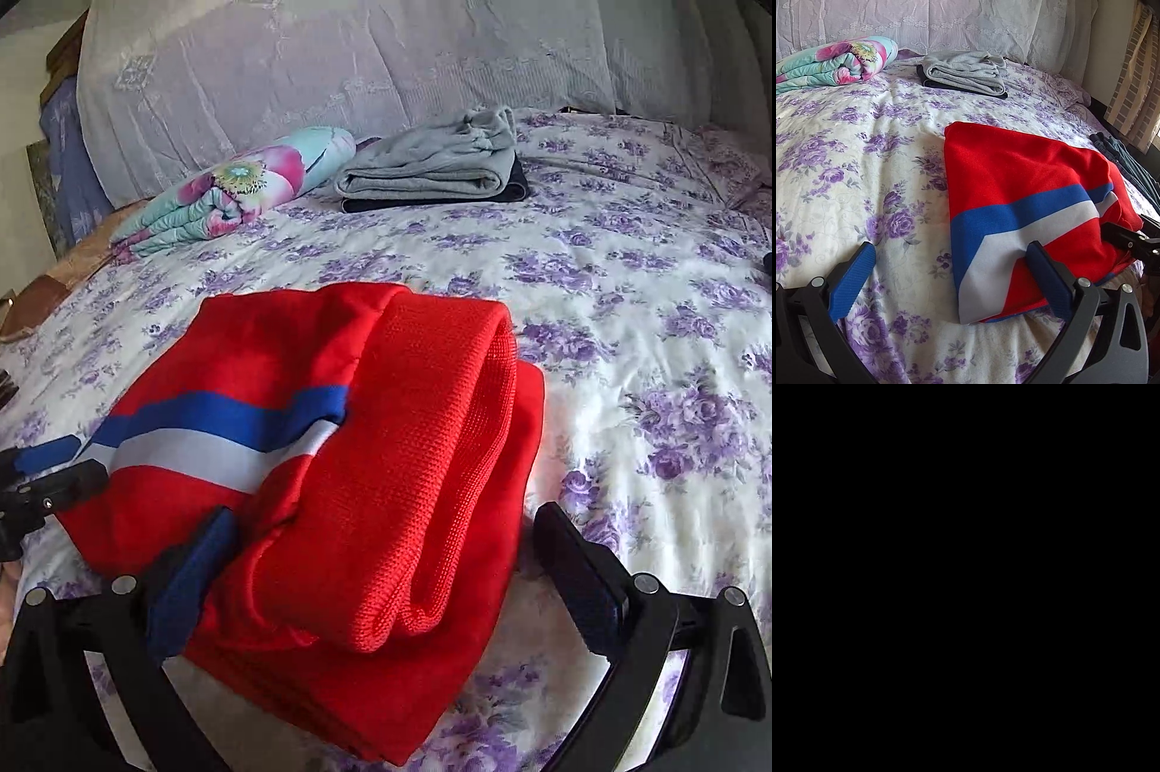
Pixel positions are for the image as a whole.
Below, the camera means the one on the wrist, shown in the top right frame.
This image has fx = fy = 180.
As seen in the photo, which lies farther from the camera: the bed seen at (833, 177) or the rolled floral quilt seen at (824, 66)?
The rolled floral quilt
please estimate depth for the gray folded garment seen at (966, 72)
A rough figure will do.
Approx. 40 cm
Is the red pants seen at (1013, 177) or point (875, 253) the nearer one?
Point (875, 253)
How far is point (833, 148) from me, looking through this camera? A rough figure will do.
Approx. 13 cm
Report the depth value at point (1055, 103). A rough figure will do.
Approx. 70 cm
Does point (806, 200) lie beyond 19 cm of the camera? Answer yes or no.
No
